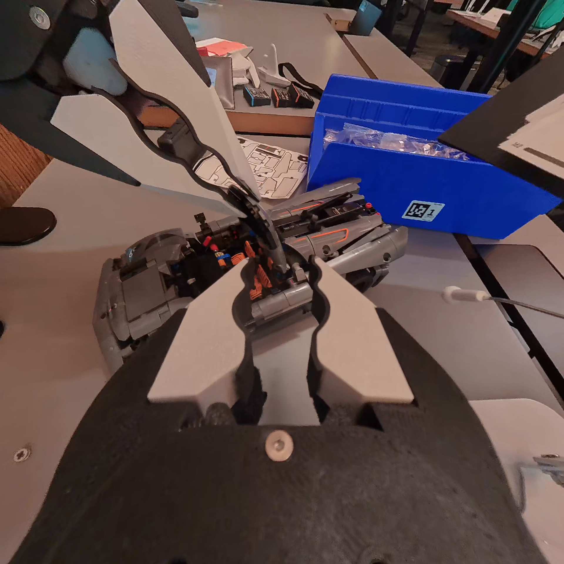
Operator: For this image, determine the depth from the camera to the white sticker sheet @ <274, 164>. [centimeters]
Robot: 39.4 cm
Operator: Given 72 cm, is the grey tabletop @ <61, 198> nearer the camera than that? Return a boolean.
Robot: true
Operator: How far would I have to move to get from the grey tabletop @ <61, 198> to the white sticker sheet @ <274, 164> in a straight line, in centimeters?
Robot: 30.3 cm
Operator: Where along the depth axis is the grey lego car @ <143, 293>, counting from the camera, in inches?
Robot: 7.6 in
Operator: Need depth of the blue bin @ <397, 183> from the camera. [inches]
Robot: 10.8 in
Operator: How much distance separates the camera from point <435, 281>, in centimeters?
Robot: 28.3 cm
